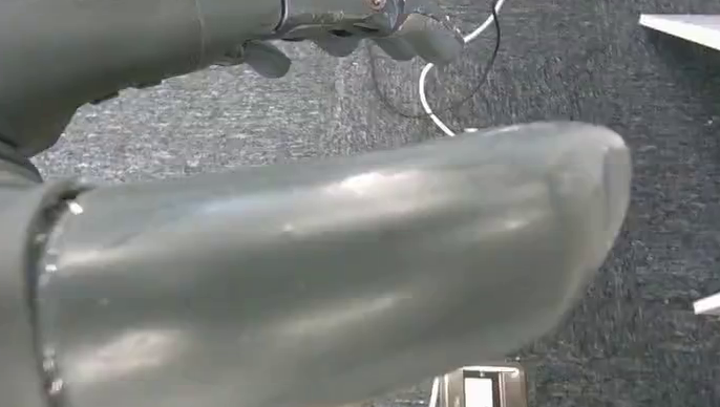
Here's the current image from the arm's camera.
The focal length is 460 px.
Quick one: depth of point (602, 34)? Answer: 0.822 m
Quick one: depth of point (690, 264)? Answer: 0.657 m
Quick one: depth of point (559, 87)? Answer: 0.788 m
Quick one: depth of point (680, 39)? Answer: 0.804 m
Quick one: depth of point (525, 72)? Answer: 0.806 m
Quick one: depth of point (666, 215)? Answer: 0.688 m
